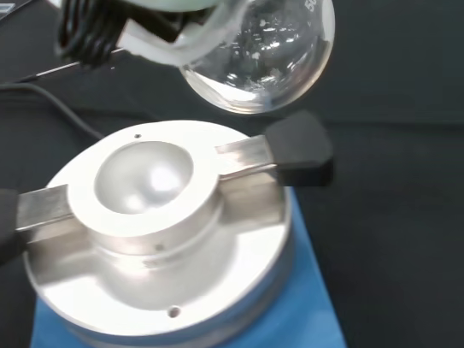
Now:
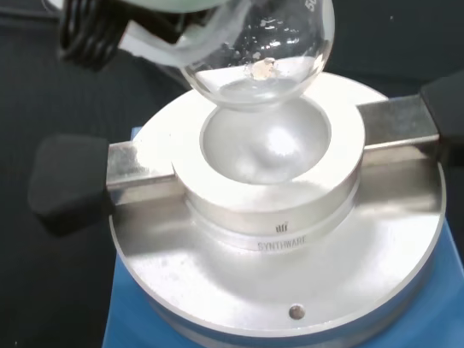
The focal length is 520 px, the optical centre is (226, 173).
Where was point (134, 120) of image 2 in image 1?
hidden
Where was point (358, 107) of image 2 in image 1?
[216, 147]
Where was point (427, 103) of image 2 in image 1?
[269, 140]
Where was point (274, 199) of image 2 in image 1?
[150, 224]
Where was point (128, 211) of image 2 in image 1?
[39, 248]
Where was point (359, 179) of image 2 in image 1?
[223, 203]
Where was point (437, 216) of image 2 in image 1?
[283, 226]
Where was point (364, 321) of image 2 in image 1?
[229, 313]
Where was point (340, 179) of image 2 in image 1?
[200, 203]
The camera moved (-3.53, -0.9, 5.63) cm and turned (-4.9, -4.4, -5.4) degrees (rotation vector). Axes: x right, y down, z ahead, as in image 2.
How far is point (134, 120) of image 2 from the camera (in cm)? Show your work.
Same point in image 1: hidden, so can't triangulate
Estimated depth ≈ 39.4 cm
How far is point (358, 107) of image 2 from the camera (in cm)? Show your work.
Same point in image 1: (216, 147)
Lens distortion: small
Without the rotation = (216, 147) rotated by (4.9, 4.4, 5.4) degrees = (261, 103)
Shift in x = 261 - 358 = -97 px
Pixels from centre = 261 - 226 = 35 px
Depth = (focal length × move right - pixels from centre × move ahead) / shift = (520 × (-3.53) - 35 × 5.63) / (-97) = (-1835.6 - 197.05) / (-97) = -2032.65 / (-97) = 21.0 cm
